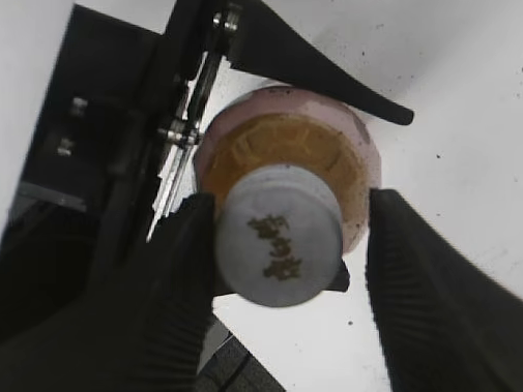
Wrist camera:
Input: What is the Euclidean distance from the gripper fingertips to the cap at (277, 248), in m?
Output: 0.009
